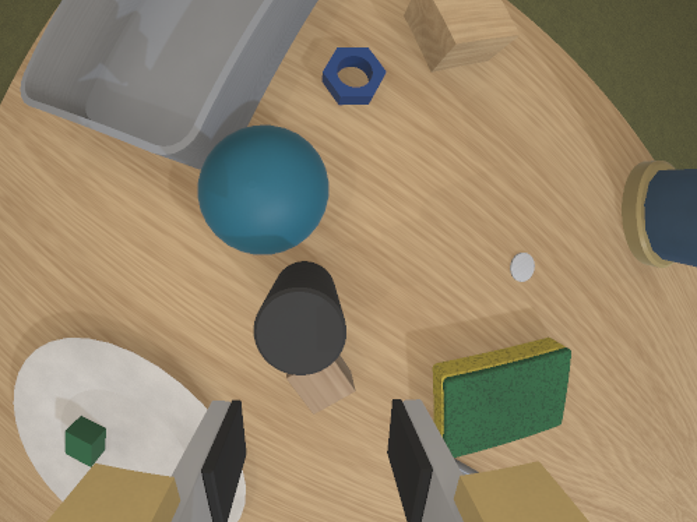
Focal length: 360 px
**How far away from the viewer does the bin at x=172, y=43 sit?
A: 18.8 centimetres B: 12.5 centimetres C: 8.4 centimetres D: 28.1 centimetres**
A

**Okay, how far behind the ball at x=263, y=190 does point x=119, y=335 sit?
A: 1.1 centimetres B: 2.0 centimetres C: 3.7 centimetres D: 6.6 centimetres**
D

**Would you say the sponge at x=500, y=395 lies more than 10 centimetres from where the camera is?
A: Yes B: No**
A

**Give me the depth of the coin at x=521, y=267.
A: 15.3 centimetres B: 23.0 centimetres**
B

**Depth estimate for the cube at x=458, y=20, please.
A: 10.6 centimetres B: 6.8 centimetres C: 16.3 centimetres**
C

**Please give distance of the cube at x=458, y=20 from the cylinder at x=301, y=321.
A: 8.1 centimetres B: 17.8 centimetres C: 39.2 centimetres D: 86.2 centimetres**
B

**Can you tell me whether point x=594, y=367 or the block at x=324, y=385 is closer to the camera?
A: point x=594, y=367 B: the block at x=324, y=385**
B

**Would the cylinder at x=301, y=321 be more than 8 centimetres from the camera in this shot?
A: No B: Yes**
B

